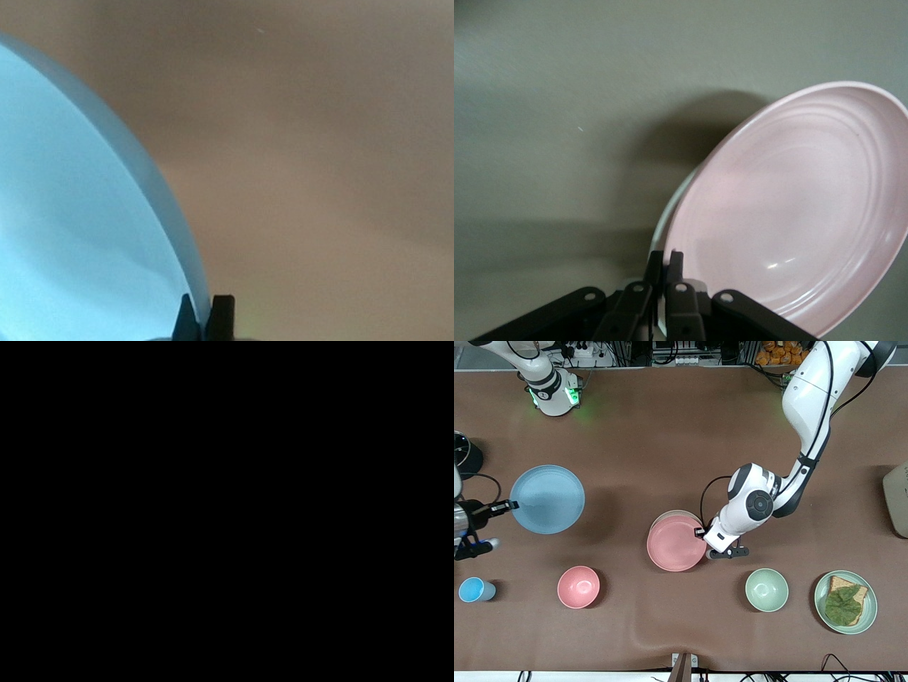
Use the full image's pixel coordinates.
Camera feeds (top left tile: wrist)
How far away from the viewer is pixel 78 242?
198 millimetres

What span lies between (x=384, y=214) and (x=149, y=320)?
294 mm

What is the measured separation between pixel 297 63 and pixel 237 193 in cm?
16.4

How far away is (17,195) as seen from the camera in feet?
0.66

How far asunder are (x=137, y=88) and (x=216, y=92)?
85mm

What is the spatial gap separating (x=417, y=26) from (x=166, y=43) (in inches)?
8.39

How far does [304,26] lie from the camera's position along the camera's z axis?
34.7 centimetres

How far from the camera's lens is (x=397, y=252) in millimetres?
446

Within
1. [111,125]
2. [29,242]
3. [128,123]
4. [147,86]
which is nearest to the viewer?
[111,125]

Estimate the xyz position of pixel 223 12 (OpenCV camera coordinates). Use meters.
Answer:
(-0.003, -0.132, 0.364)

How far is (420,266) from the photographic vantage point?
17.54 inches

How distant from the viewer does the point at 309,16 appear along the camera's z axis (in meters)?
0.34

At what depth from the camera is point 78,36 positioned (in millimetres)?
429

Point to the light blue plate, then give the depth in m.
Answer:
(7, 242), 0.220 m

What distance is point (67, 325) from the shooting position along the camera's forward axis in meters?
0.23

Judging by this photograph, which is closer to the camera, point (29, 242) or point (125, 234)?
point (125, 234)

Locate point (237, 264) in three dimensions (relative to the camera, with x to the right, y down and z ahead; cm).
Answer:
(1.3, 11.4, 54.2)

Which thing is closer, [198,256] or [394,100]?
[198,256]
